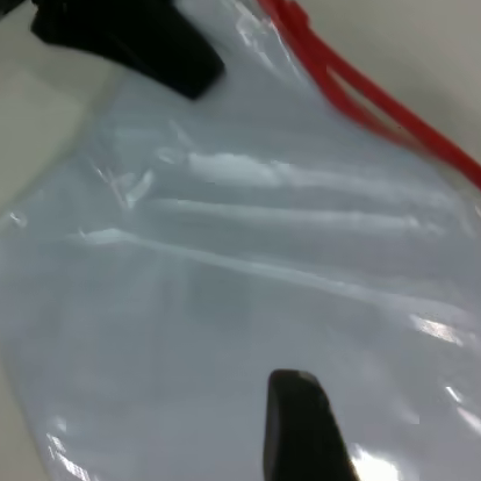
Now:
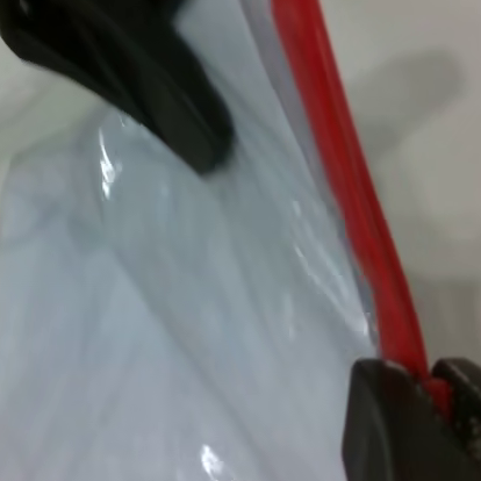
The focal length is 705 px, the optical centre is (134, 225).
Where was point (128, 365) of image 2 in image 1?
[54, 324]
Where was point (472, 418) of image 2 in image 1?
on the gripper
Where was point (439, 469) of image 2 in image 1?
on the gripper
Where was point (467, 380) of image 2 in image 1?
on the gripper
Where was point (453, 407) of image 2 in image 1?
on the gripper
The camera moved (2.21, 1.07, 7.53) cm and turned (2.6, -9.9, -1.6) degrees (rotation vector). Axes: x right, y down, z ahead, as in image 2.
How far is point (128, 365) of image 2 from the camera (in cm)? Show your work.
In image 1: (54, 324)
Lens distortion: small
With the camera's turn undone = (54, 324) rotated by (-2.6, 9.9, 1.6) degrees = (173, 356)
Shift in x = 173 - 128 = 45 px
Pixels from centre = 173 - 134 = 39 px
Depth = (focal length * move right - pixels from centre * move ahead) / shift = (705 * 2.21 - 39 * 7.53) / 45 = (1558.05 - 293.67) / 45 = 1264.38 / 45 = 28.1 cm
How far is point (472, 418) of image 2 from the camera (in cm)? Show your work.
In image 1: it moves with the camera, so can't triangulate
Estimated depth ~ 10.5 cm
